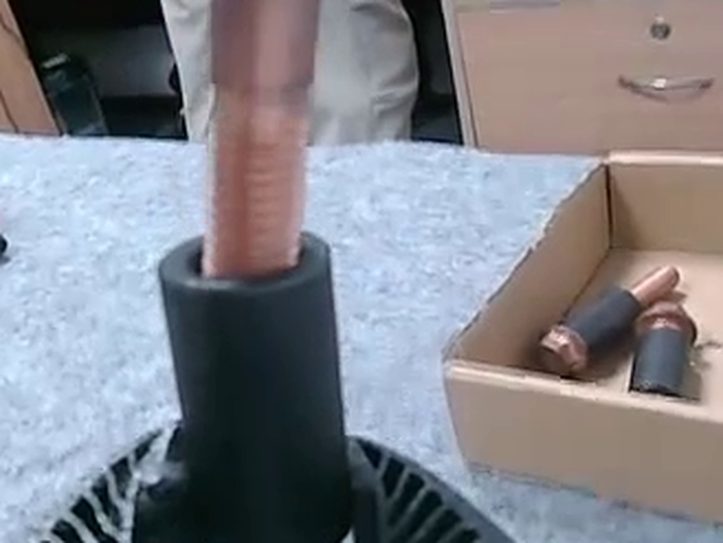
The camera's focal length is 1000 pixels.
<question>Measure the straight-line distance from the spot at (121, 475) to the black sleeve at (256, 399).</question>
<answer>That's roughly 2 cm.</answer>
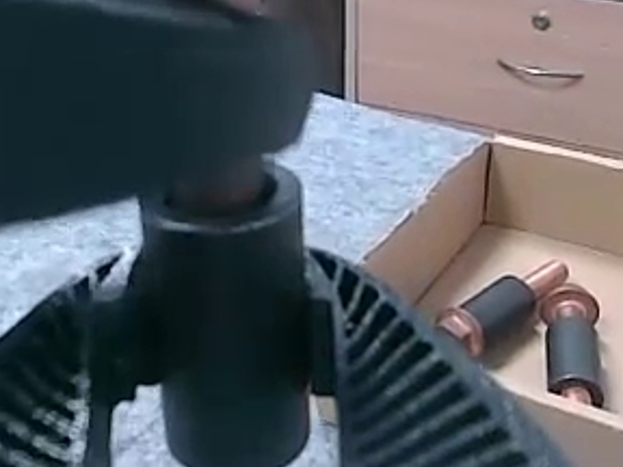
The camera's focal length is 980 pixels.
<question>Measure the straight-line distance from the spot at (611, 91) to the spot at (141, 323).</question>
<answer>That's roughly 92 cm.</answer>
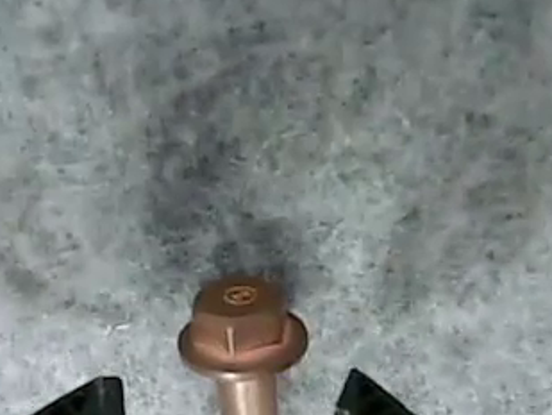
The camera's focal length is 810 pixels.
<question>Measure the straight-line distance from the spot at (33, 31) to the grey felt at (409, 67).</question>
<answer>That's roughly 6 cm.</answer>
